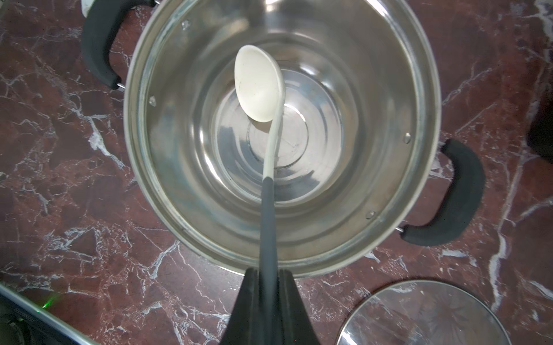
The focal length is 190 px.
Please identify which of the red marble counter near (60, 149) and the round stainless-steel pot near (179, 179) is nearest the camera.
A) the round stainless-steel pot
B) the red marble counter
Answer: A
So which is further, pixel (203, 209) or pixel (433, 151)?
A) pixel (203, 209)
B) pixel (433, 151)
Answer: A
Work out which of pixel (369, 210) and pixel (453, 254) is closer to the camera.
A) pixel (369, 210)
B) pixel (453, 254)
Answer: A
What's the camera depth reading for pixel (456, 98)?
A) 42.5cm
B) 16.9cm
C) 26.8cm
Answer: C
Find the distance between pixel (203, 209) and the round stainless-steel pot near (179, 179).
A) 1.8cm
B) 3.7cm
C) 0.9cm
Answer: B
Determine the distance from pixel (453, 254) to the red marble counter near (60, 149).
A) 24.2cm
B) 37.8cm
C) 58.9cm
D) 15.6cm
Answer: C
